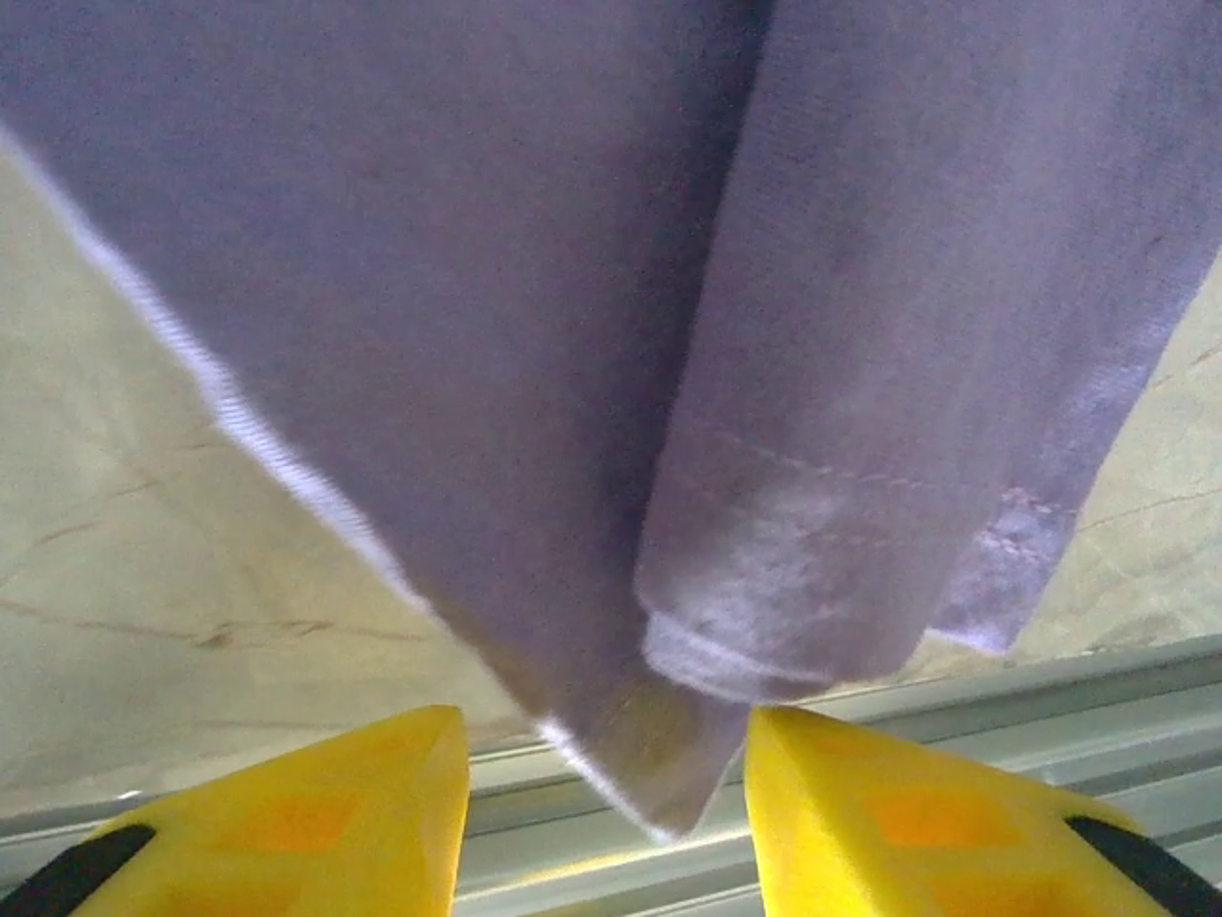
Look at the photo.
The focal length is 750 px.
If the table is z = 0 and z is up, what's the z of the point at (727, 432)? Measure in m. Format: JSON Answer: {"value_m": 0.016}
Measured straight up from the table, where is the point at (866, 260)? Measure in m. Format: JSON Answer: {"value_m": 0.019}
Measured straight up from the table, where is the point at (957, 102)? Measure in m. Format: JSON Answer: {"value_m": 0.018}
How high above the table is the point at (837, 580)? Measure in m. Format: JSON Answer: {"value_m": 0.024}
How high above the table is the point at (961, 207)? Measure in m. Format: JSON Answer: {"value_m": 0.019}
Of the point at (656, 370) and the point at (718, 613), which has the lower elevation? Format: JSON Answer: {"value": "point at (656, 370)"}
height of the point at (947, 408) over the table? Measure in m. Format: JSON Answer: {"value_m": 0.021}
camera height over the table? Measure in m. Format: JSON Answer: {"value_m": 0.078}
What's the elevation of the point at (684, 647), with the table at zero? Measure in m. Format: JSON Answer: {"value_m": 0.019}
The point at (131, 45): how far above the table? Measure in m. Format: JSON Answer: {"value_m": 0.000}
